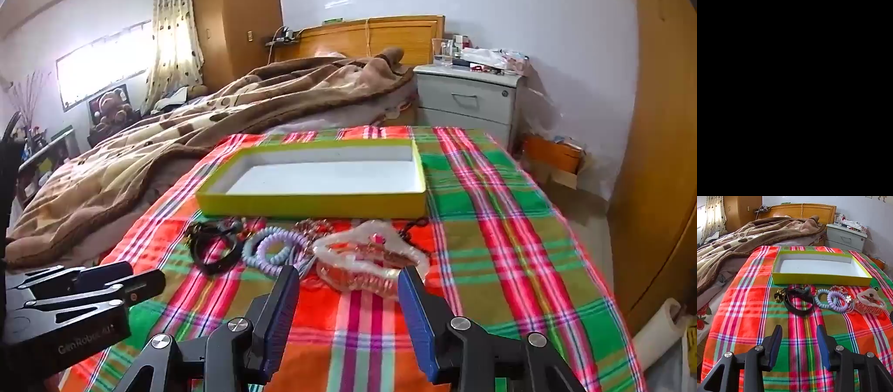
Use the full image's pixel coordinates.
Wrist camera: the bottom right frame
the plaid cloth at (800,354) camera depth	0.142 m.
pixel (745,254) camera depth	0.471 m.
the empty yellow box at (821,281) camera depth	0.256 m.
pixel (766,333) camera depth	0.168 m.
